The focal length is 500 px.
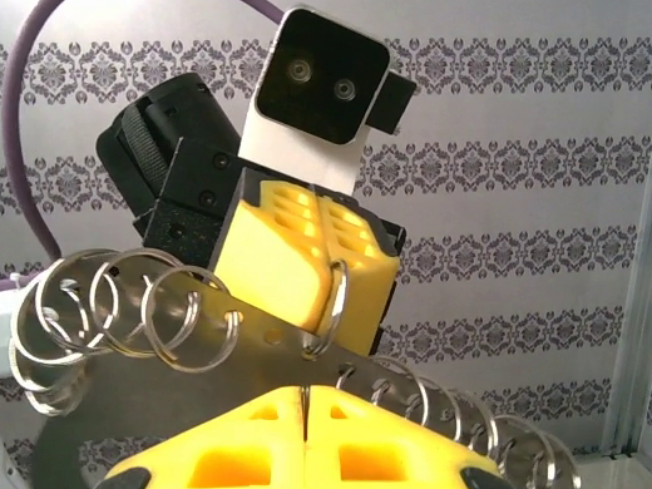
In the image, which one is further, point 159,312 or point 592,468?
point 592,468

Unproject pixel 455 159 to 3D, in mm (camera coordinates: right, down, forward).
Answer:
(179, -118, 687)

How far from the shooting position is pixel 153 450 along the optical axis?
7.0 centimetres

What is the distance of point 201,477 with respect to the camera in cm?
7.0

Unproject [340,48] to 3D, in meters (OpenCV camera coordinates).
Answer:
(0.005, -0.070, 0.175)

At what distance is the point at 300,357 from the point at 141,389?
35 mm

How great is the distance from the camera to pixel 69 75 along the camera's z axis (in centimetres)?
56.9

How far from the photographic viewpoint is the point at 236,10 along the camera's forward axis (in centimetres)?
57.9

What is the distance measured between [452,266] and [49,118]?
57.6 centimetres

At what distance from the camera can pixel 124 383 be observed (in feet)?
0.34

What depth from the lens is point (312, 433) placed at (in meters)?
0.07

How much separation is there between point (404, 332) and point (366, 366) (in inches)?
25.87

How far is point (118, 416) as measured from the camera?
4.07 inches

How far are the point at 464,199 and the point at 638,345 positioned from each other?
39.8 centimetres

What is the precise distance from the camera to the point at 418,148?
0.67m

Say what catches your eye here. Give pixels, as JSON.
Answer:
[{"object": "keyring", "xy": [341, 297]}]

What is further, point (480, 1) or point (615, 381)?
point (615, 381)

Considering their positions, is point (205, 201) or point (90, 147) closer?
point (205, 201)
